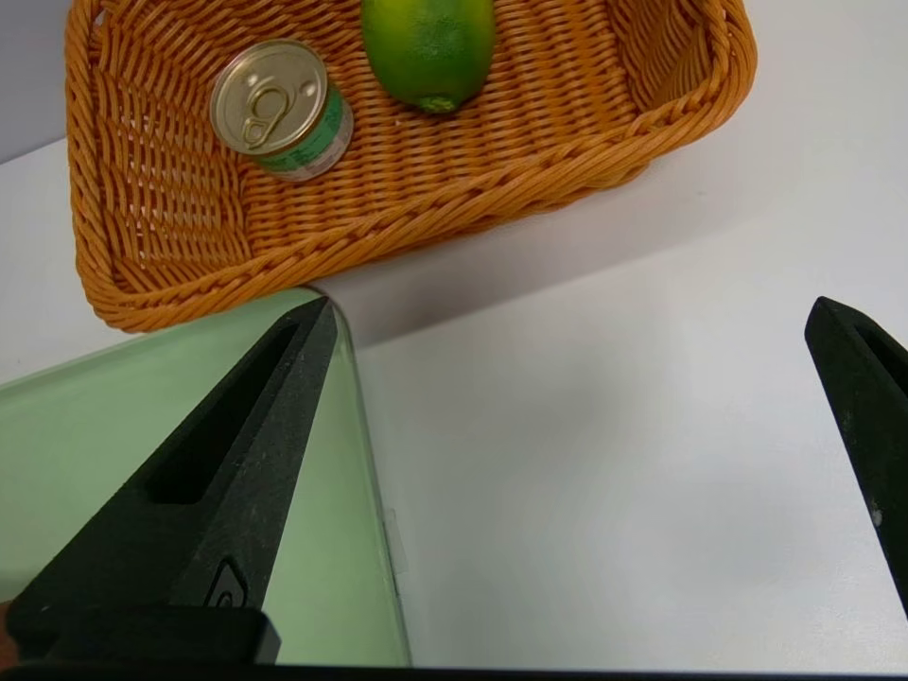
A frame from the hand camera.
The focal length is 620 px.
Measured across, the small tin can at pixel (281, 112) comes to 7 cm.
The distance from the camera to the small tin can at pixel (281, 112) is 31 cm.
